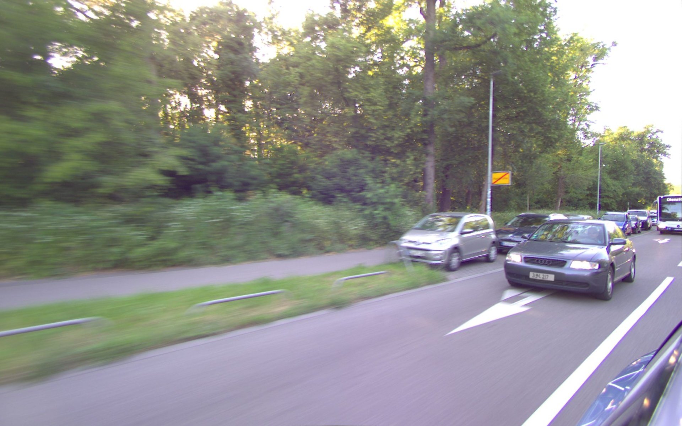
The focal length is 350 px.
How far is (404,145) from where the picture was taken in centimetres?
1963

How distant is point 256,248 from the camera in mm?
9678

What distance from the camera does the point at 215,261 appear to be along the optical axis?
8.73m

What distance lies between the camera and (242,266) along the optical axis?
858 cm

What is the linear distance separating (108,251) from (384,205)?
880 cm

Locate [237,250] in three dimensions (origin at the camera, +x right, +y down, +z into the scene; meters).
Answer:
(-2.51, 1.01, 8.97)

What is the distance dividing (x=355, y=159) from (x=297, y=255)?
21.1 ft

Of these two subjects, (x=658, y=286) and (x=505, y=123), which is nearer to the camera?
(x=658, y=286)

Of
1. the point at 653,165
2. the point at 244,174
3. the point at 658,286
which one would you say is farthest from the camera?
the point at 653,165

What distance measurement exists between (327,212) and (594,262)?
25.1 ft

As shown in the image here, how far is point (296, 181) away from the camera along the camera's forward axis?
15.2 m

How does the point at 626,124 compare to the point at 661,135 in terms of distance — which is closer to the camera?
the point at 661,135

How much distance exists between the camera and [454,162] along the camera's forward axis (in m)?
21.5

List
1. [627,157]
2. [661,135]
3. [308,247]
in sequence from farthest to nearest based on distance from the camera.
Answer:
[661,135], [627,157], [308,247]

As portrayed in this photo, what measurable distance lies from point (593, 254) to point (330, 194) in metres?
10.1

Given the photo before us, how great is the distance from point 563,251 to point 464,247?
7.63ft

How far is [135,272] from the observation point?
7504mm

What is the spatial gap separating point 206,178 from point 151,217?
2.67 m

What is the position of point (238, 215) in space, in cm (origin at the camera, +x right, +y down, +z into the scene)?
(-272, 17, 982)

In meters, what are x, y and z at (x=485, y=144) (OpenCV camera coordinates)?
(8.96, -3.76, 21.27)

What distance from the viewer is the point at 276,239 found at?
35.8 feet

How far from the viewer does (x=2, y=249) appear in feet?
21.6

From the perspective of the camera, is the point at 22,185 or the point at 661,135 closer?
the point at 22,185
